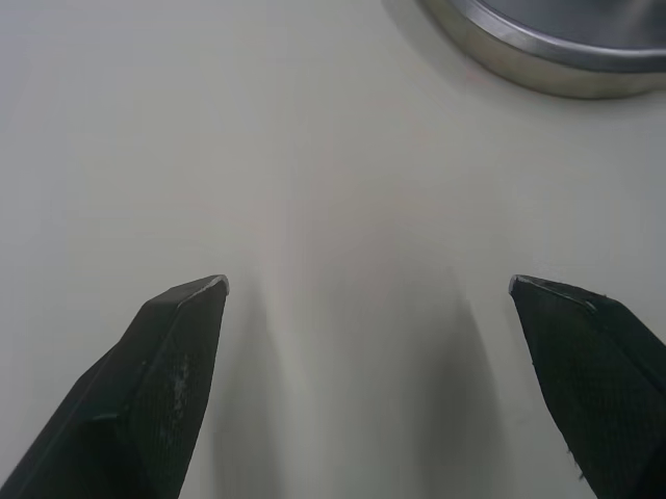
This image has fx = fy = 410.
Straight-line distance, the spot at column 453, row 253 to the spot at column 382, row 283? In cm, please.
2.3
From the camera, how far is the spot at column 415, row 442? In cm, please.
10.1
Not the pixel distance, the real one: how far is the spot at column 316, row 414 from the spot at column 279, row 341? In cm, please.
2.1
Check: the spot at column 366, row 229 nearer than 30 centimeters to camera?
Yes.
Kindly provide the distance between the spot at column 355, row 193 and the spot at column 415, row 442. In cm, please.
7.1
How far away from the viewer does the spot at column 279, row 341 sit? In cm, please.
11.2
